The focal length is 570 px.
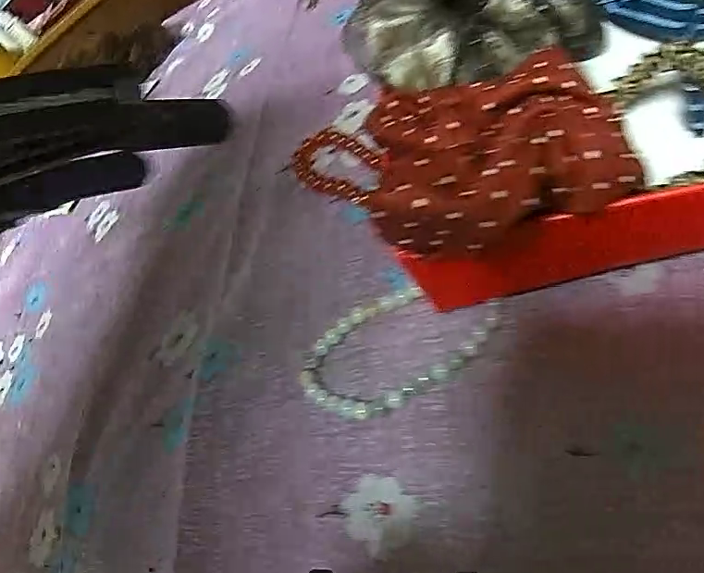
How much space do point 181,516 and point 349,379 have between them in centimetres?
8.2

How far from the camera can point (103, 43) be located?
50.7 cm

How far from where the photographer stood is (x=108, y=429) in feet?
0.80

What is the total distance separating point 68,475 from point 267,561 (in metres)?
0.14

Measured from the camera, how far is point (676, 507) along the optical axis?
11.7 cm

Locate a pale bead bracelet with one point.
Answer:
(390, 367)

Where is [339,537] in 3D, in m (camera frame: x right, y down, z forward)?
(-0.004, 0.074, 0.157)

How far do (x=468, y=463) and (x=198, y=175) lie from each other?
25.1 cm

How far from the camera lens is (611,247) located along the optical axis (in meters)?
0.15

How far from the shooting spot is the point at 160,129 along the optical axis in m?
0.20

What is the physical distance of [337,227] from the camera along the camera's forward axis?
0.787 ft

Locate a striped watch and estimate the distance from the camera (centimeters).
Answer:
(668, 11), 19.1 centimeters

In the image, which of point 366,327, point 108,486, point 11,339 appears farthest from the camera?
point 11,339

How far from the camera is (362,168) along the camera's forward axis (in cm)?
25.7

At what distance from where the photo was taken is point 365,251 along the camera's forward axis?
0.22m

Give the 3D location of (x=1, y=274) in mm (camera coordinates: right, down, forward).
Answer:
(-315, -31, 449)

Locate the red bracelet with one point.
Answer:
(335,168)

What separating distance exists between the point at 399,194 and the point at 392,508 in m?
0.09

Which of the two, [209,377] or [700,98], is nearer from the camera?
[700,98]

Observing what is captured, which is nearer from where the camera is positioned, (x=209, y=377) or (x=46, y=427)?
(x=209, y=377)
